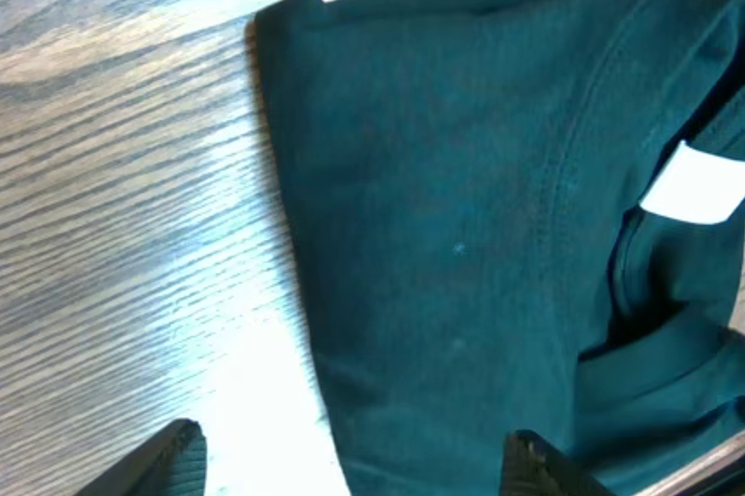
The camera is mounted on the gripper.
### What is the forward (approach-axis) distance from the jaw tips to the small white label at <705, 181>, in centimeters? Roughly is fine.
approximately 15 centimeters

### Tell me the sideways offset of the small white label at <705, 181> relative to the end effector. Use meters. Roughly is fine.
right by 0.15 meters

